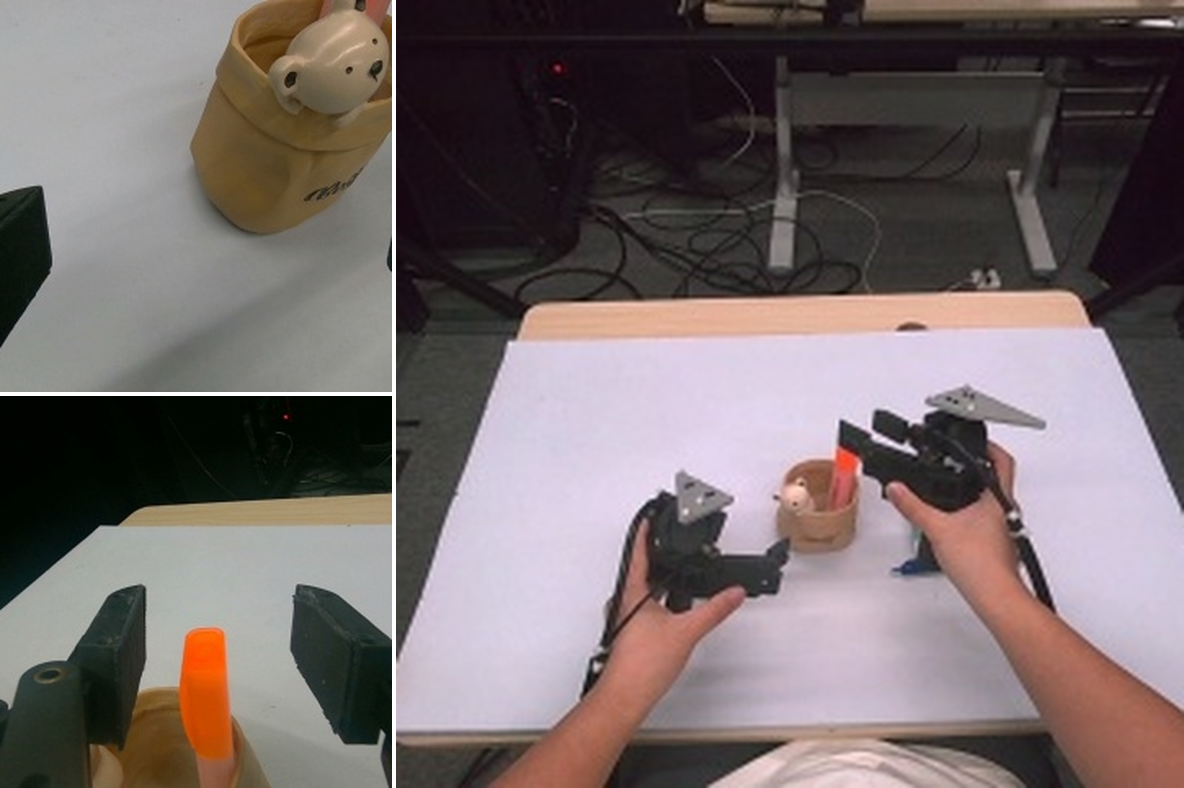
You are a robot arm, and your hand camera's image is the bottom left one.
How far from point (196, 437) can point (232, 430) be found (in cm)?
14.5

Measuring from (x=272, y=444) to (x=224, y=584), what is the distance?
1612 millimetres

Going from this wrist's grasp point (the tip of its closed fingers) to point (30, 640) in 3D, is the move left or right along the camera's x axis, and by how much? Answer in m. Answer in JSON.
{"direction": "left", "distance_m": 0.193}

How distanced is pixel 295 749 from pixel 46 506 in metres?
1.223

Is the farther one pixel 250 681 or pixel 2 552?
pixel 2 552

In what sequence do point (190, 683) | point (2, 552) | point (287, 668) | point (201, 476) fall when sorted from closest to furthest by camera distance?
1. point (190, 683)
2. point (287, 668)
3. point (2, 552)
4. point (201, 476)

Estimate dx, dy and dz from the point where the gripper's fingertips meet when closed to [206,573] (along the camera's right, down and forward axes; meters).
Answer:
(0.005, -0.028, 0.262)

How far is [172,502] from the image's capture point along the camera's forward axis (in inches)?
61.36

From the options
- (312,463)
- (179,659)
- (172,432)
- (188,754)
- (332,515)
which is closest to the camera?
(188,754)

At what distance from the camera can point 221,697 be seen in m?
0.111

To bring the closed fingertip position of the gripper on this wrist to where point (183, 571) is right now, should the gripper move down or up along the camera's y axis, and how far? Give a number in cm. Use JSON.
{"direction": "up", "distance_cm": 3.1}

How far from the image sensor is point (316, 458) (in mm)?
1822

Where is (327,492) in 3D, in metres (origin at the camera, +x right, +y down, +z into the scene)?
(0.580, -0.436, 1.577)

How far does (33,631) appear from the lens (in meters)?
0.405

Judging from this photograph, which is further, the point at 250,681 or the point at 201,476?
the point at 201,476

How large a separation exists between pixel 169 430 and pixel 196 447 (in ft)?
0.413

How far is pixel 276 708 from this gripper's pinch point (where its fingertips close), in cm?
14.1

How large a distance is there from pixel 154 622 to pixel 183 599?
37mm

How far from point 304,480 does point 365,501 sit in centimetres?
148.0

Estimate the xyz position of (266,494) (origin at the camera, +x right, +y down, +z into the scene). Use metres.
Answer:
(0.319, -0.437, 1.603)

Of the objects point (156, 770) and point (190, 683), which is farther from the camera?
point (156, 770)

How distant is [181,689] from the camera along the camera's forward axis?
11.5cm

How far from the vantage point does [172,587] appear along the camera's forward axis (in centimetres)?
37.6

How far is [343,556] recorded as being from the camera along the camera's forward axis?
1.047 ft

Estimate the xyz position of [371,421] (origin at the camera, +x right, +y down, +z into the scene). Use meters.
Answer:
(0.821, -0.799, 1.670)

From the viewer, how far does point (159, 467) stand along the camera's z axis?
58.94 inches

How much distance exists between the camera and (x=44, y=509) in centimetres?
120.3
